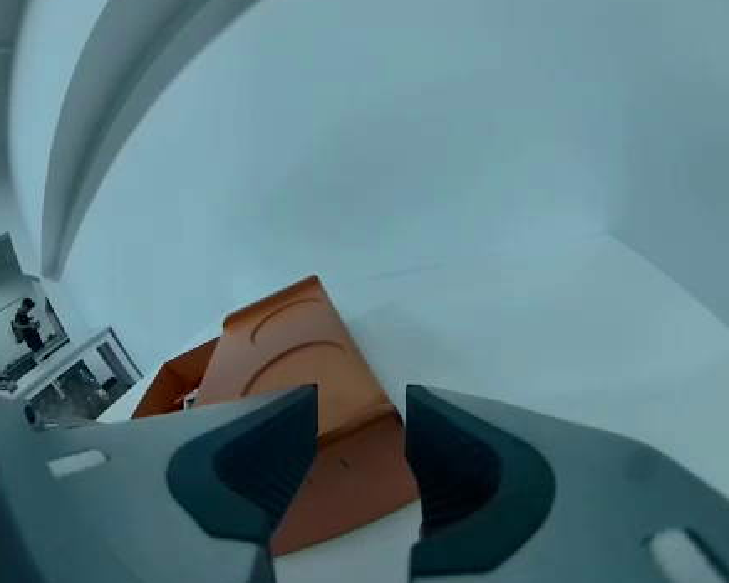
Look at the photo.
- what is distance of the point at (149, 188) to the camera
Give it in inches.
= 21.1
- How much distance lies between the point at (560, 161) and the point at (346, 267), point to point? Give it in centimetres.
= 39.8
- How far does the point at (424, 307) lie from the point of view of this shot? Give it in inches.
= 13.2
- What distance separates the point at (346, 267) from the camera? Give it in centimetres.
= 47.8
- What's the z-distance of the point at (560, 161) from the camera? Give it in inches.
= 11.0
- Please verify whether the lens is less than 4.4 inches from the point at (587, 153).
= No.
